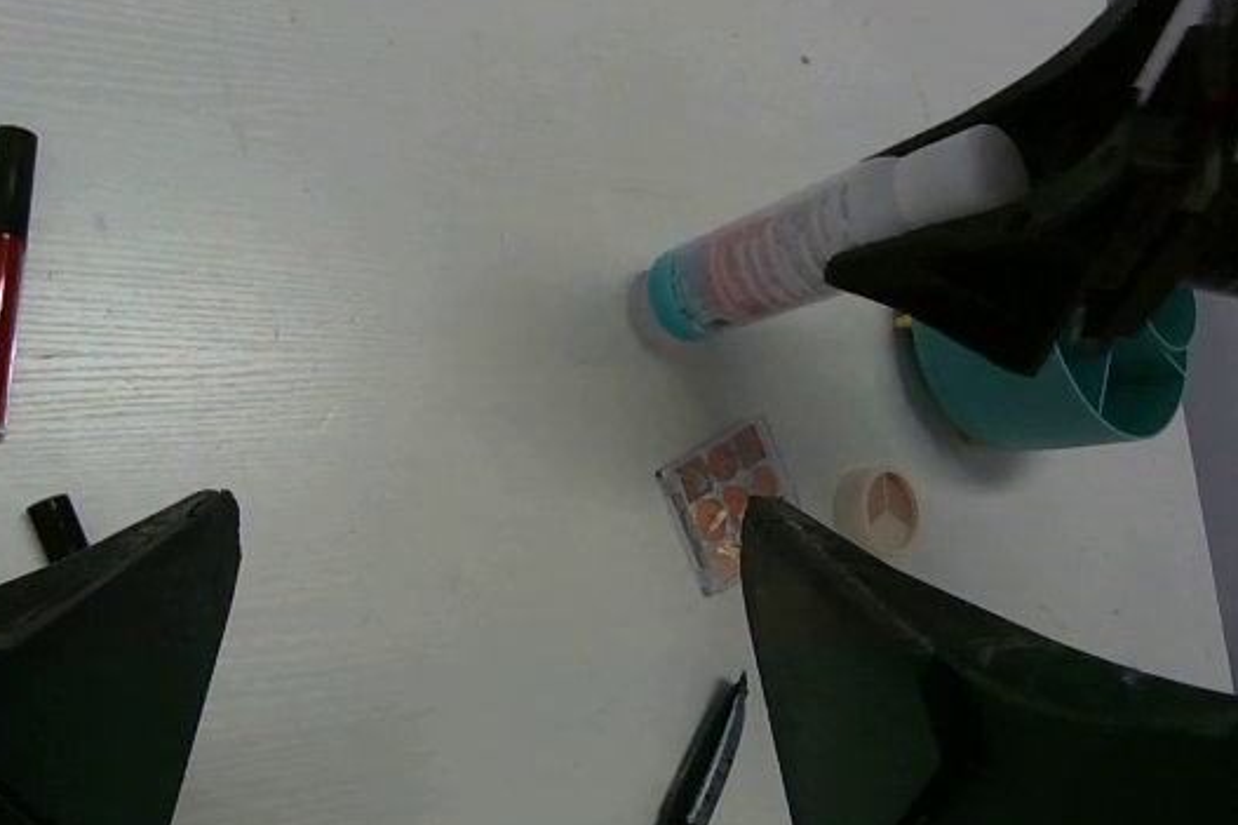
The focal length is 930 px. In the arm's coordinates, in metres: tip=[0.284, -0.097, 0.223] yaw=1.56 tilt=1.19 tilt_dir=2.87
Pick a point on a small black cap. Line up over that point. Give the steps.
Small black cap: pixel (59, 527)
Going straight down, the gripper lands at: (188, 573)
Error right in the picture ≈ -0.043 m
Error up in the picture ≈ 0.013 m
Picture right, in the arm's axes = (cos(yaw), sin(yaw)) = (cos(1.56), sin(1.56)) = (0.011, 1.000)
Picture up, in the arm's axes = (-sin(yaw), cos(yaw)) = (-1.000, 0.011)
Move = error right × picture right + error up × picture up = -0.043 × (0.011, 1.000) + 0.013 × (-1.000, 0.011) = (-0.013, -0.043) m
Goal = tip + move = (0.284, -0.097) + (-0.013, -0.043) = (0.271, -0.140) m
Distance to move = √((-0.013)² + (-0.043)²) = 0.045 m
Lined up already (within 0.02 m)? 0.045 ≥ 0.02, so no
